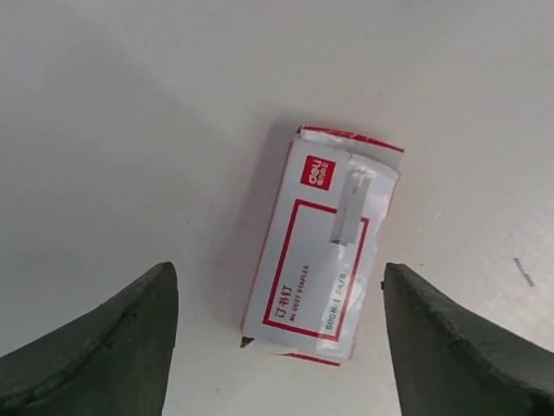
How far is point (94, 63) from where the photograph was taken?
0.635ft

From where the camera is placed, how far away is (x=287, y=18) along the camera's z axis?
19.8cm

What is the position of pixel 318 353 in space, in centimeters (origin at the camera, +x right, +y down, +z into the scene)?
(1.4, 4.8, 17.9)

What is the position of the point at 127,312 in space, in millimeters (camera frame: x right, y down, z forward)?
(-29, 20, 106)

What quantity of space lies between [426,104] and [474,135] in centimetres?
2.1

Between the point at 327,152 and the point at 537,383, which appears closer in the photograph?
the point at 537,383

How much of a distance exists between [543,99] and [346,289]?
0.11m

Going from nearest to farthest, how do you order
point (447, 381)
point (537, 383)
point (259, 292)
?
point (537, 383) < point (447, 381) < point (259, 292)

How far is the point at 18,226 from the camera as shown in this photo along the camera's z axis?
19.1 centimetres

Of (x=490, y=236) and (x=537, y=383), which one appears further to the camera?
(x=490, y=236)

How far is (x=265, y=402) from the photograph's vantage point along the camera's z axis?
194 mm

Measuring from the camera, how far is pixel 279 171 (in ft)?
0.64

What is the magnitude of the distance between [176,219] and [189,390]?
2.40 inches

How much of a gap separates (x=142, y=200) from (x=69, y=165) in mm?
28

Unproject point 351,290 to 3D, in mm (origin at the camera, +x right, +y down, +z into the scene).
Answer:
(25, 28, 182)

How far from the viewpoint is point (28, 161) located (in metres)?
0.19

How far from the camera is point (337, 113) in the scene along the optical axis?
0.650 ft

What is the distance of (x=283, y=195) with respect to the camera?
0.18 m

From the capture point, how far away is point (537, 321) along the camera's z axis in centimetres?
20.1

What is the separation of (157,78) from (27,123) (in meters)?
0.05

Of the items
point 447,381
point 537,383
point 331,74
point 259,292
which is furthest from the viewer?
point 331,74

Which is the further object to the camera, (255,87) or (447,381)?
(255,87)

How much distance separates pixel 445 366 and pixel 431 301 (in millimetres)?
24
